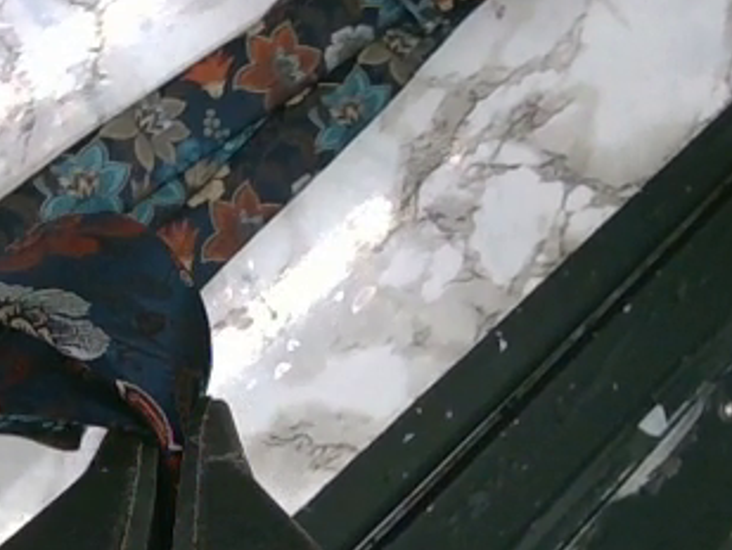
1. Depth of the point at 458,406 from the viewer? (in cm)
That's 41.0 centimeters.
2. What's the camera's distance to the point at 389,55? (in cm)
Approximately 38.9 centimeters.
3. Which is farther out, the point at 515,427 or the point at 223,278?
The point at 515,427, by depth.
